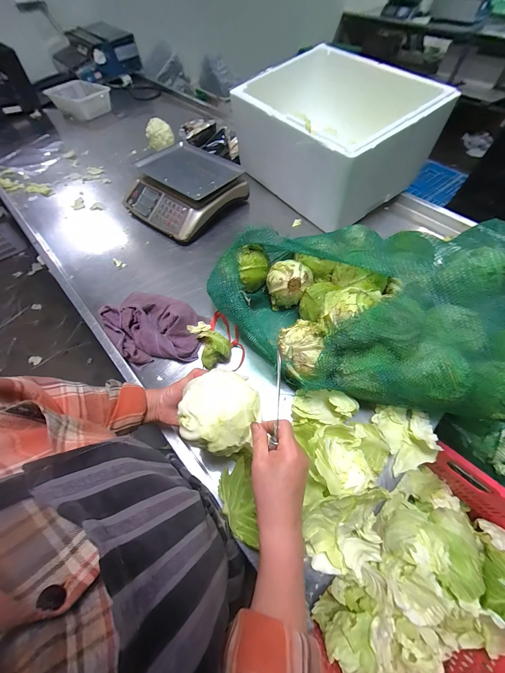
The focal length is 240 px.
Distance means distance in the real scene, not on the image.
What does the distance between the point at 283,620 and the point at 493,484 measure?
74.2 centimetres

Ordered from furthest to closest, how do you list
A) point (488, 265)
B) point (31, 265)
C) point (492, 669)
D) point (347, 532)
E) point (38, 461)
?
1. point (31, 265)
2. point (492, 669)
3. point (488, 265)
4. point (347, 532)
5. point (38, 461)

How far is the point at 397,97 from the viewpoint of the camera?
0.946m

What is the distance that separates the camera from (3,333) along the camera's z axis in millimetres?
1486

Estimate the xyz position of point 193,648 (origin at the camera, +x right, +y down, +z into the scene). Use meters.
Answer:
(-0.042, 0.220, 0.170)

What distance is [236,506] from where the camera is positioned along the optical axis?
0.417m

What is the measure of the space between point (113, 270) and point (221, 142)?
66.7cm

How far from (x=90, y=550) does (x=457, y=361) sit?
564mm

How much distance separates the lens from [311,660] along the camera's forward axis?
212mm

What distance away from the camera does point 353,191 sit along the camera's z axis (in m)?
0.712

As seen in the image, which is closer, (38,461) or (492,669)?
(38,461)

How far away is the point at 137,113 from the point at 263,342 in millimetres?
1588

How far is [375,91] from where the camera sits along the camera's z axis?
36.94 inches

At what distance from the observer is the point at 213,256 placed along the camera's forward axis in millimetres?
775

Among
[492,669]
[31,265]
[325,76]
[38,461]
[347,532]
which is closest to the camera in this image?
[38,461]

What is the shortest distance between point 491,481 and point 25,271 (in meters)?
2.549

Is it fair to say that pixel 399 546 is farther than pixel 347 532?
Yes

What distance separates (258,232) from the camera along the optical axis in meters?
0.579

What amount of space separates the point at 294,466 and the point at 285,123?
0.899 m

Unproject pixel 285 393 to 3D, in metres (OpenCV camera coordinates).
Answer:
(0.074, 0.128, 0.542)

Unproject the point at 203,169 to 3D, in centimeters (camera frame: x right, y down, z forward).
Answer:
(-17.5, -59.6, 86.0)

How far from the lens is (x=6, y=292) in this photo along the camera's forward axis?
159.3cm

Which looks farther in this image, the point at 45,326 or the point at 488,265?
the point at 45,326
